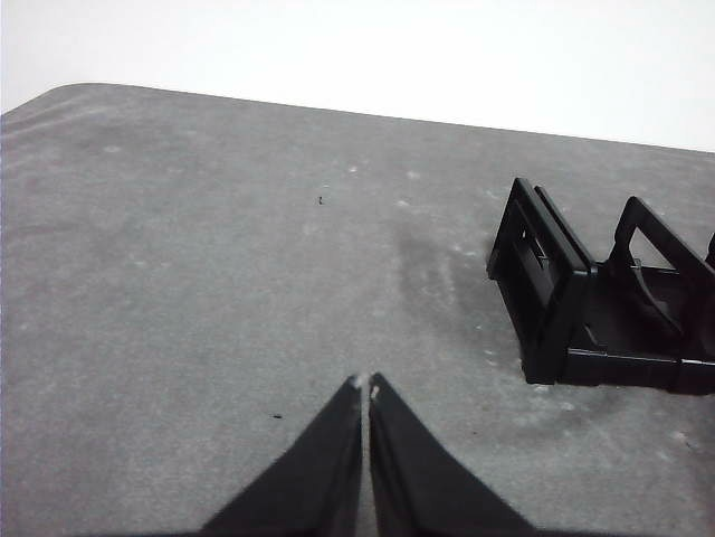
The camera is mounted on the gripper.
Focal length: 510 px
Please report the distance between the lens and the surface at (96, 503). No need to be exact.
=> I'd estimate 21 cm.
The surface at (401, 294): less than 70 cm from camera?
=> Yes.
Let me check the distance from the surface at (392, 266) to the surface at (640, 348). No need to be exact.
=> Roughly 18 cm.
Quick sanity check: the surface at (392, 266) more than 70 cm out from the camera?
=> No.
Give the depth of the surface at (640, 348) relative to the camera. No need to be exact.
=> Close to 33 cm.
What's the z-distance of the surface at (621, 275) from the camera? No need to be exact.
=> 38 cm or so.
